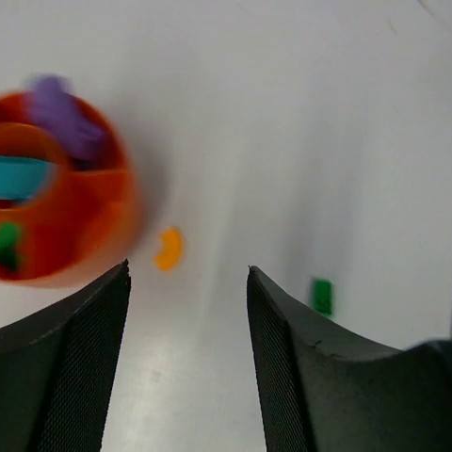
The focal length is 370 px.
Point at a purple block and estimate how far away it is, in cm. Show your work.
Location: (53, 110)
Edge pixels: (33, 81), (93, 159)
Size in the image = sqrt((93 - 33)^2 + (159 - 81)^2) = 98 px
Real size: about 7.0 cm
Depth = focal length * real size / size in the image = 370 * 7.0 / 98 = 26.4 cm
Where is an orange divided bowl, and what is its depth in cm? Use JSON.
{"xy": [80, 226], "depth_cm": 31.3}
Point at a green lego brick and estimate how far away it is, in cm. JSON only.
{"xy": [320, 286], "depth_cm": 32.5}
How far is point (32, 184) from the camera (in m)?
0.245
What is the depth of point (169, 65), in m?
0.388
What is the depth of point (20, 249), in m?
0.250
